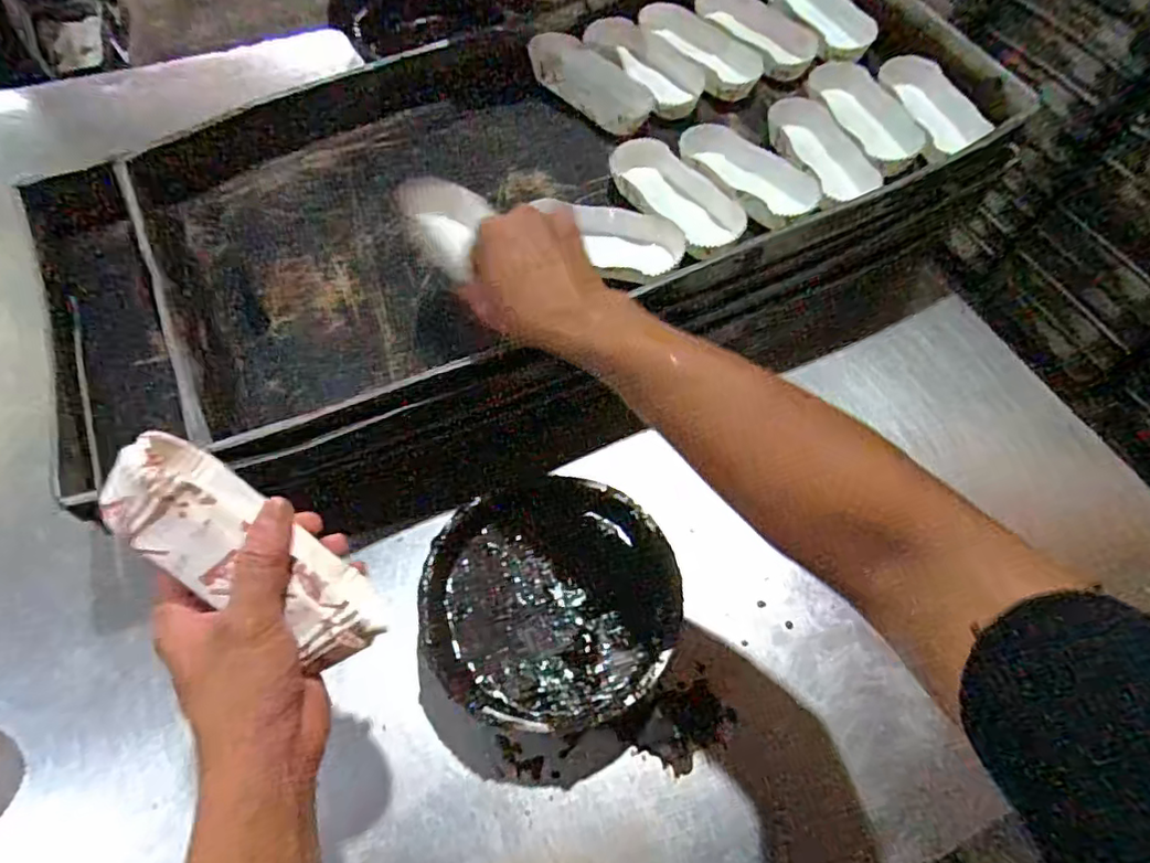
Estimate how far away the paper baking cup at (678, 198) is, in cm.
61.9
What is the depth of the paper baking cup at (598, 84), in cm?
69.7
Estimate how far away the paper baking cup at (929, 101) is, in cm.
69.6
